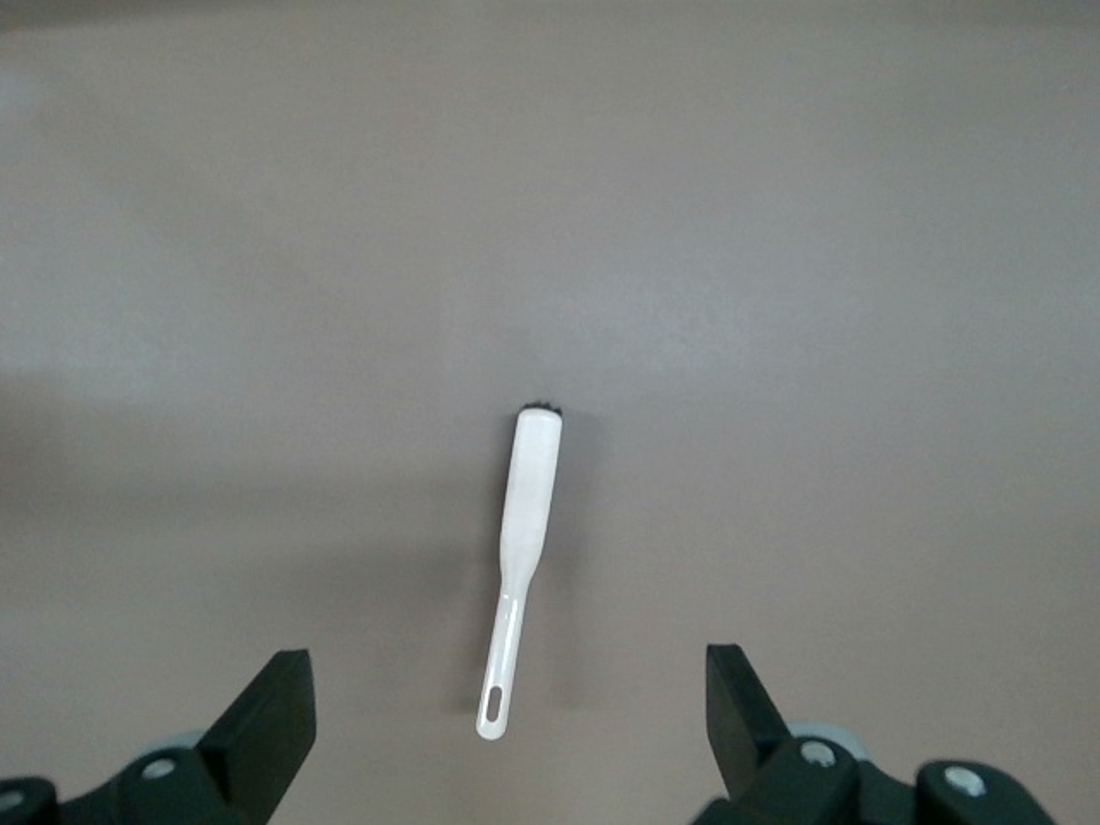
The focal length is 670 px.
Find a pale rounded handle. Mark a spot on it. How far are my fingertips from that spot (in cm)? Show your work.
Where the fingertips would meet: at (510, 657), depth ~ 16.4 cm
Pale rounded handle: at (494, 705), depth ~ 60.1 cm
Ahead = object depth - fingertip depth = 60.1 - 16.4 = 43.7 cm
Right of the fingertips ~ -4.4 cm
Down from the fingertips ~ 20.4 cm
Total distance = sqrt(ahead**2 + right**2 + down**2) = sqrt(43.7**2 + (-4.4)**2 + 20.4**2) = 48.4 cm
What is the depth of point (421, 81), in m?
0.601
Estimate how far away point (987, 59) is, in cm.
59.8
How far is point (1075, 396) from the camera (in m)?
0.616
